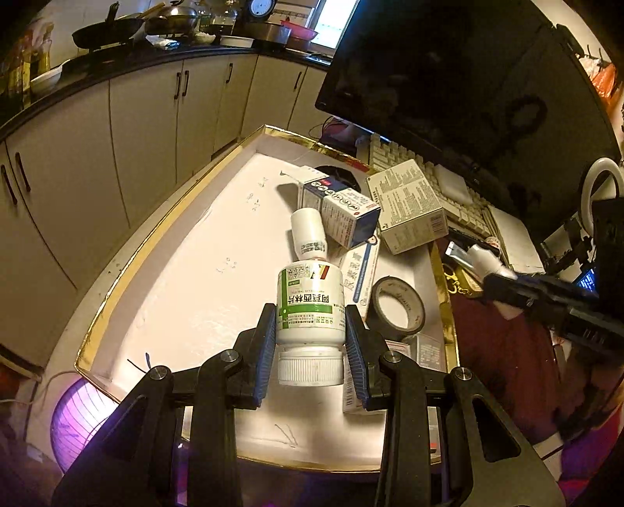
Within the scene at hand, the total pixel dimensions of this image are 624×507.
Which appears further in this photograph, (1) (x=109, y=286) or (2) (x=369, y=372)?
(1) (x=109, y=286)

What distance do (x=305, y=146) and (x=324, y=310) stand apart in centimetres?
24.4

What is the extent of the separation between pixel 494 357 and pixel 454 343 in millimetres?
147

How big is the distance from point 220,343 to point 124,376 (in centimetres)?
7.1

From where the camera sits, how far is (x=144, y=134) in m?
0.698

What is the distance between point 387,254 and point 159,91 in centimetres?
99.4

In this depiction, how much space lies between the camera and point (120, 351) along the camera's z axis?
0.106m

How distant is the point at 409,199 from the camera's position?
9.16 inches

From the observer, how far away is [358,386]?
0.075 meters

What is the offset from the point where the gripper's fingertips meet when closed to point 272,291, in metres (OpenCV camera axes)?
(-0.027, -0.008, 0.047)

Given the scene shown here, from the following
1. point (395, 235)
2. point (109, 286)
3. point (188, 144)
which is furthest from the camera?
point (188, 144)

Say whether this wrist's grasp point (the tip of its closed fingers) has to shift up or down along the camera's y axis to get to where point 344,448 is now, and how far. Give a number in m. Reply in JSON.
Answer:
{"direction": "down", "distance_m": 0.090}

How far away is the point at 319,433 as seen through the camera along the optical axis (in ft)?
0.394

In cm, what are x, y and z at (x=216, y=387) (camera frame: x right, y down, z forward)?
(-2.8, 4.0, 6.1)

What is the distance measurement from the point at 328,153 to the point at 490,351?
32.9 centimetres

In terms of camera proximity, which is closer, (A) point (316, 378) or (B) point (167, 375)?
(B) point (167, 375)

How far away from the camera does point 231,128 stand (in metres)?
1.439

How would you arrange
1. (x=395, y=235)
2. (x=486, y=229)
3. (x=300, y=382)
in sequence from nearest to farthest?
(x=300, y=382), (x=395, y=235), (x=486, y=229)

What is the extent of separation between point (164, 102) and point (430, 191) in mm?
1023

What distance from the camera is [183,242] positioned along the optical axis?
17.2 centimetres

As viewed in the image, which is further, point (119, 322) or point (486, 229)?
point (486, 229)

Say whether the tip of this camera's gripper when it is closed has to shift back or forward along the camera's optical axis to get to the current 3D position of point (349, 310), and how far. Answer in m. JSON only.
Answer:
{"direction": "back", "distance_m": 0.020}

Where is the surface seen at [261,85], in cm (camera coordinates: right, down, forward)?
(-32.6, -115.0, 131.3)

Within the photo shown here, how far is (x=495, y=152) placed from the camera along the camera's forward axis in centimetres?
33.9

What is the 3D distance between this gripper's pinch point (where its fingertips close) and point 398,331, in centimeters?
8.6

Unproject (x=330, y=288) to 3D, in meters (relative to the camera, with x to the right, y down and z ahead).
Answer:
(0.009, 0.015, 0.107)

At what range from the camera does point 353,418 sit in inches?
5.21
